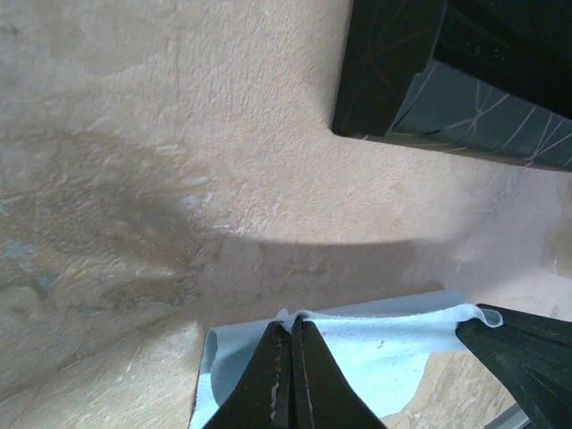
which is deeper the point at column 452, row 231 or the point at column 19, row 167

the point at column 452, row 231

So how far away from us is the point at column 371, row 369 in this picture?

156 millimeters

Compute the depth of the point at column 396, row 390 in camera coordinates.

175 millimeters

